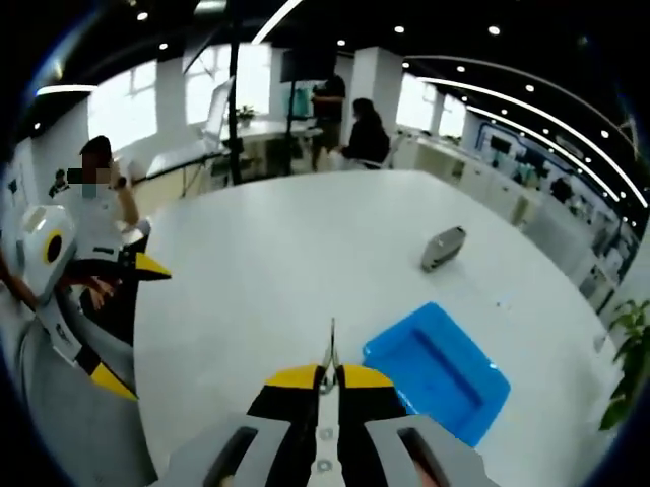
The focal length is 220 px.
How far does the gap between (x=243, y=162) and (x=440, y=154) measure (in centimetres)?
275.1

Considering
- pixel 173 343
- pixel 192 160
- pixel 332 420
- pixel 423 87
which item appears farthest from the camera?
pixel 423 87

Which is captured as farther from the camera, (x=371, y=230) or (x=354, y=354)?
(x=371, y=230)

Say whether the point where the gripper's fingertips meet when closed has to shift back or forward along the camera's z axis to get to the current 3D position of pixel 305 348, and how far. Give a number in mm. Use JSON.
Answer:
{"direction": "forward", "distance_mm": 125}

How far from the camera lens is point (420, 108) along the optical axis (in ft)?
13.09

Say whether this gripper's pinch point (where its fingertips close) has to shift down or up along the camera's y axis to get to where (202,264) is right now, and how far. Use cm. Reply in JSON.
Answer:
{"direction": "up", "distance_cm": 5.2}

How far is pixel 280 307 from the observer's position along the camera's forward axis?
11.58 inches

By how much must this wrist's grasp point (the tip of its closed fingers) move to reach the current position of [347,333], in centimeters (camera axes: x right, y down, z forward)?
(2.2, 3.7, 14.8)

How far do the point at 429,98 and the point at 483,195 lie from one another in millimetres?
3964

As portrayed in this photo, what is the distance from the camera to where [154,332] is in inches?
8.85

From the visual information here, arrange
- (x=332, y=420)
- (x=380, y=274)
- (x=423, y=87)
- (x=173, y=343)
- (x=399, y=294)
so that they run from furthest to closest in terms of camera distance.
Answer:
(x=423, y=87) → (x=380, y=274) → (x=399, y=294) → (x=173, y=343) → (x=332, y=420)

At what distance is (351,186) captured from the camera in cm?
67.3

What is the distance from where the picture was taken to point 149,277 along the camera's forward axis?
0.17 metres

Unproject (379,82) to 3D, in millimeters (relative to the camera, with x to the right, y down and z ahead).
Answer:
(871, -2996, 2664)

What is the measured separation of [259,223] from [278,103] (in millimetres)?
4105

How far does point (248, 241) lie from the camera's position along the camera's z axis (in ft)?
1.32

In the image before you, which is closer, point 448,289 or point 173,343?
point 173,343

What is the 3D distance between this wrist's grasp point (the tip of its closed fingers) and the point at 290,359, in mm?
135

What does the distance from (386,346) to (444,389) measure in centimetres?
10.3

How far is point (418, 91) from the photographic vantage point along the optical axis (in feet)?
12.03

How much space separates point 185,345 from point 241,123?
9.628ft

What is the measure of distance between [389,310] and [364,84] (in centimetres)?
393.1

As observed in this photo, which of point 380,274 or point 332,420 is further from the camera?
point 380,274

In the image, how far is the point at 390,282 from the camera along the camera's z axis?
13.90 inches

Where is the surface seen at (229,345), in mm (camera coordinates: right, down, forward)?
(-126, 110, 238)

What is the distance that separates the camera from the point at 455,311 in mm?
311

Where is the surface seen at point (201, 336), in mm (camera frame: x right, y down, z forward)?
(-169, 104, 240)
